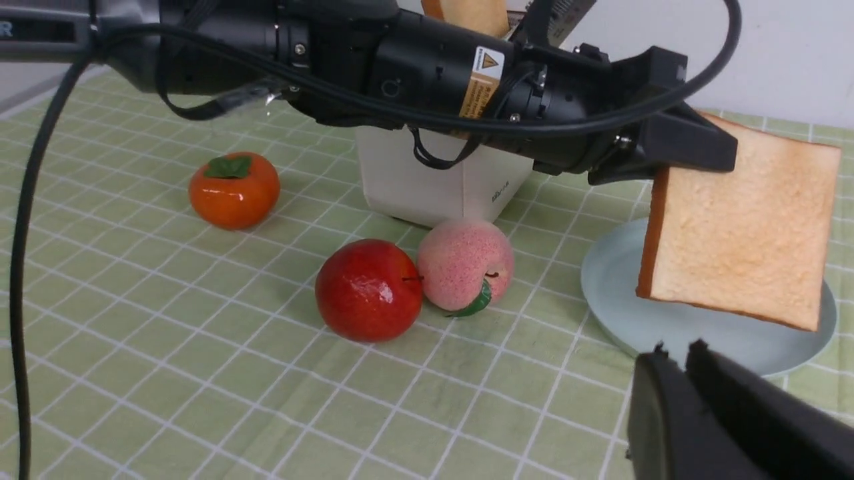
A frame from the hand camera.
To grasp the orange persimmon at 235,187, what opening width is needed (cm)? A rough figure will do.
9 cm

